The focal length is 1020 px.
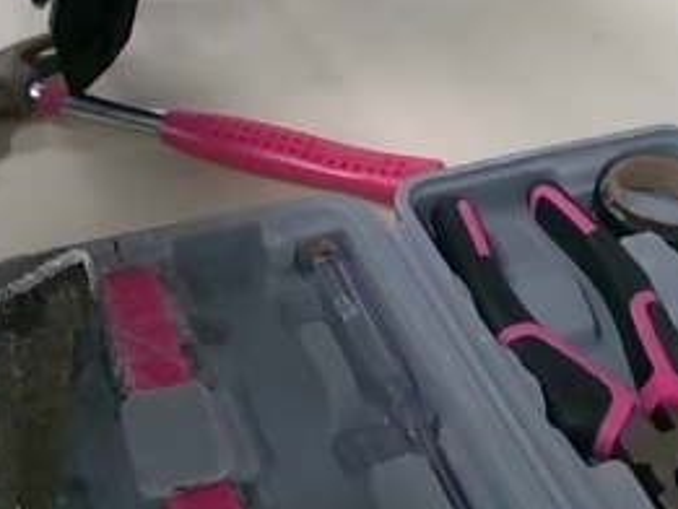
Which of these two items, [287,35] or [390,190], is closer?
[390,190]

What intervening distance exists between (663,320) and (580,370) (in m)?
0.032

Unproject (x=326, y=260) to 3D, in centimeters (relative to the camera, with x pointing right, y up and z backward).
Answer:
(-0.4, -0.2, -29.8)

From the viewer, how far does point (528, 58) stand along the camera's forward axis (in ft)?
1.388

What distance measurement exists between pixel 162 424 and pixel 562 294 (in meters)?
0.125

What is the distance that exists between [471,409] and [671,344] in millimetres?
62

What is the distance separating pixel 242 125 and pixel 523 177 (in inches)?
3.97

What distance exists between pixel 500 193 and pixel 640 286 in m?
0.058

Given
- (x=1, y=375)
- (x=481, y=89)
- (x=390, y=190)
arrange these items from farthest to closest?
(x=481, y=89) → (x=390, y=190) → (x=1, y=375)

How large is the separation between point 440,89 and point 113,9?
0.424ft

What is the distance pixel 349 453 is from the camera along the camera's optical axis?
0.841 ft

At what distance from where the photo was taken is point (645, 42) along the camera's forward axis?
17.25 inches

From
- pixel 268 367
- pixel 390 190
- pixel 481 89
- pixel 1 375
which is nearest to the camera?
pixel 1 375

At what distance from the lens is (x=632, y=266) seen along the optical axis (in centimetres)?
29.8

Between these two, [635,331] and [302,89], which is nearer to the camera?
[635,331]

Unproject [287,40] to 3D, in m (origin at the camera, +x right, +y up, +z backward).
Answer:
(-0.022, 0.089, -0.422)

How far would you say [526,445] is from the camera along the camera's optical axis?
0.247m

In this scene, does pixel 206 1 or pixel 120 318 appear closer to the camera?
pixel 120 318

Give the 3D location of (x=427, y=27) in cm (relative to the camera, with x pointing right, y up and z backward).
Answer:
(3.8, 9.8, -43.7)

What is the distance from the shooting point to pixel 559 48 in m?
0.430

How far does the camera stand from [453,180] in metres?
0.322

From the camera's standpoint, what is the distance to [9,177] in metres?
0.345

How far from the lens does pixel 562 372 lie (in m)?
0.267
